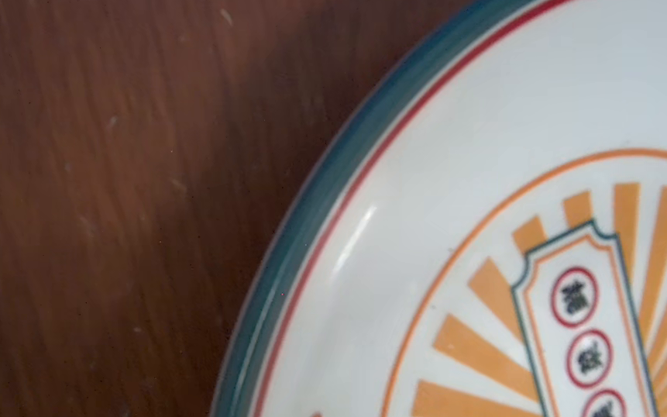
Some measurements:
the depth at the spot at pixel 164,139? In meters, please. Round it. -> 0.09
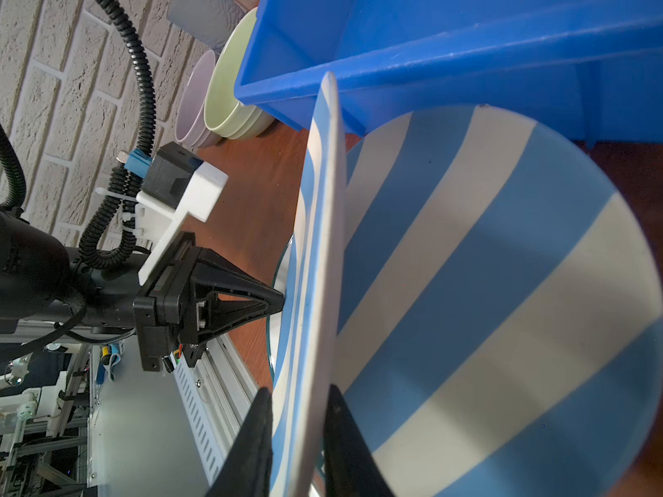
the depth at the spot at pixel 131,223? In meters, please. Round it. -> 0.18
